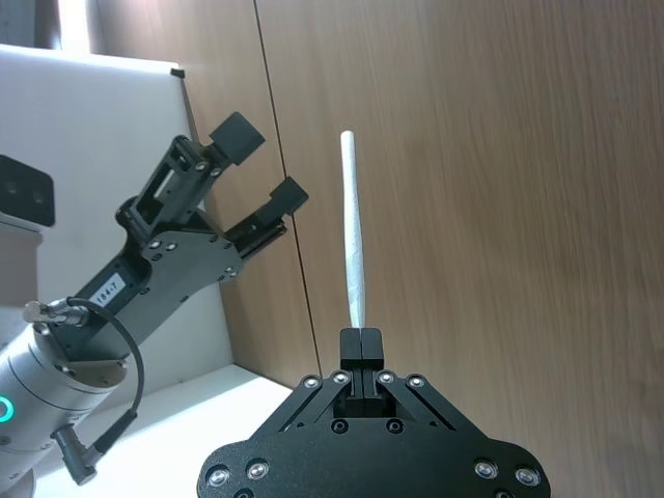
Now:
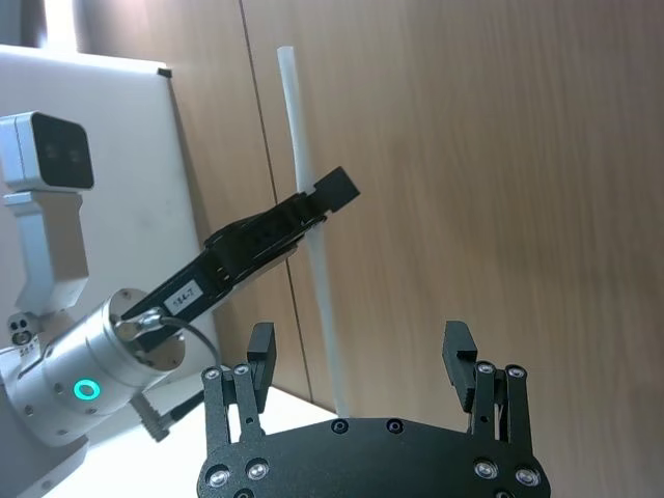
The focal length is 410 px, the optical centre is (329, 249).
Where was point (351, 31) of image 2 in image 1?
[368, 31]
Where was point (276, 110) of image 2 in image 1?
[291, 111]
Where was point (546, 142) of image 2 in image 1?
[570, 143]
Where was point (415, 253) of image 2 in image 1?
[433, 255]
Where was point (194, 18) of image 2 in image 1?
[208, 19]
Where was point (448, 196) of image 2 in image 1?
[468, 197]
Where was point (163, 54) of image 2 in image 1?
[176, 55]
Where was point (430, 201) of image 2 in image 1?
[448, 203]
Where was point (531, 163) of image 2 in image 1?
[554, 164]
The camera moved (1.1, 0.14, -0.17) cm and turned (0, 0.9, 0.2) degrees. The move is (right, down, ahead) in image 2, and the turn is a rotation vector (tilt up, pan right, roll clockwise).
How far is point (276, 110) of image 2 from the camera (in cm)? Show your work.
In image 1: (291, 111)
Lens distortion: small
Without the rotation = (291, 111) rotated by (0, -0.9, -0.2) degrees = (284, 111)
Parallax in x = 284 - 276 = 8 px, too small to triangulate
Depth: about 58.3 cm
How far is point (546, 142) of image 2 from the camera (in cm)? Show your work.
In image 1: (570, 143)
Lens distortion: small
Without the rotation = (570, 143) rotated by (0, -0.9, -0.2) degrees = (561, 143)
Parallax in x = 561 - 546 = 15 px
Pixels from centre = 561 - 329 = 232 px
Depth = (focal length * move right - pixels from centre * move ahead) / parallax = (410 * 1.1 - 232 * (-0.17)) / 15 = (451 - (-39.44)) / 15 = 490.44 / 15 = 32.7 cm
